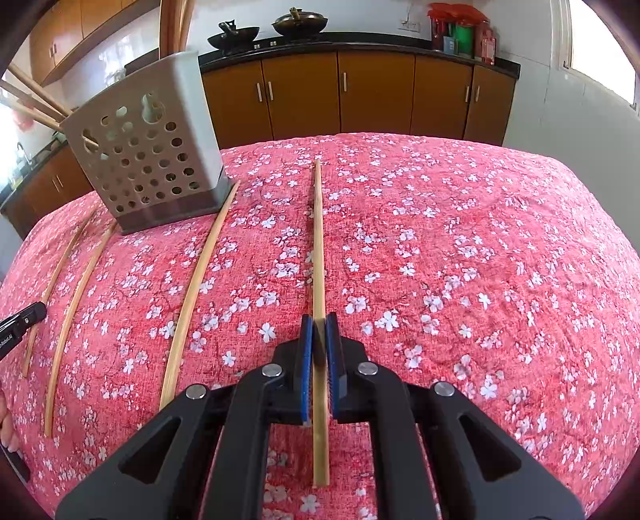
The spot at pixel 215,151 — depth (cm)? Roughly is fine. 19 cm
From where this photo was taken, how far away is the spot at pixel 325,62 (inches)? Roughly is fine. 37 in
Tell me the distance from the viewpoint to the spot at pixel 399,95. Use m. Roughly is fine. 1.08 m
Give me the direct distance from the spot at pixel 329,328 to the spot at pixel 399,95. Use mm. 1414 mm
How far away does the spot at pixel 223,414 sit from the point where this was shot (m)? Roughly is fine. 0.06 m
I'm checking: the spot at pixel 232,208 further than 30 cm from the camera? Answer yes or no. no
